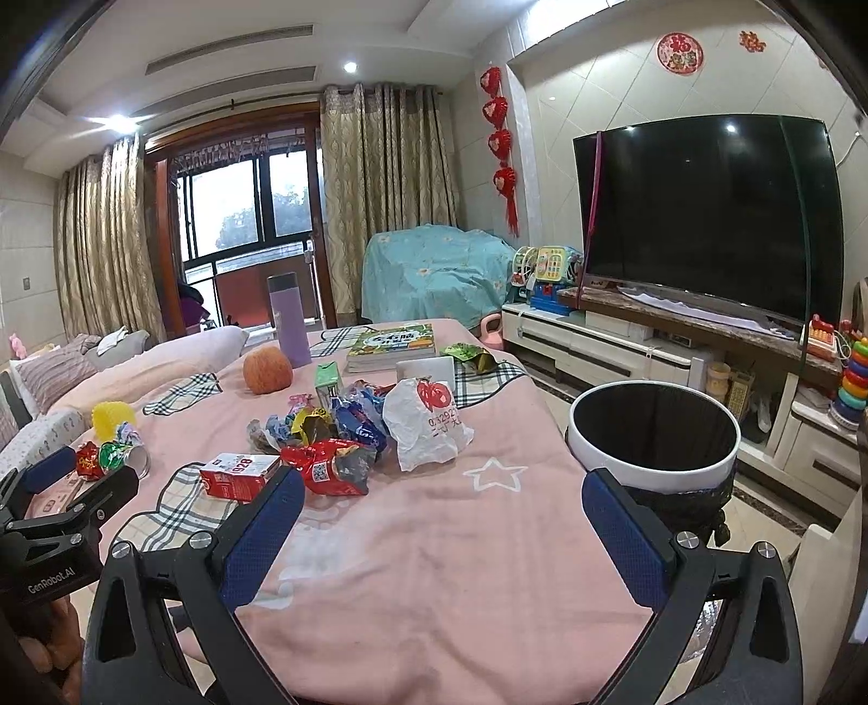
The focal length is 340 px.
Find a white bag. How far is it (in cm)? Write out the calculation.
Pixel: (420, 412)
Edges: (411, 378), (441, 462)
Span in the image = √((441 − 411)² + (462 − 378)²) = 89 px
Actual span ≈ 8.7 cm
Distance = focal length × actual span / span in the image = 340 × 8.7 / 89 = 33.2 cm
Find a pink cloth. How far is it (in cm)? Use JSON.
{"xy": [468, 581], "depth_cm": 19.5}
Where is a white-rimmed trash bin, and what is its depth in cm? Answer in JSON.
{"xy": [667, 441], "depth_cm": 37.0}
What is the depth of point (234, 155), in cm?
228.9
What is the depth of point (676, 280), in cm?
105.1
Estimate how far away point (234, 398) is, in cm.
52.0
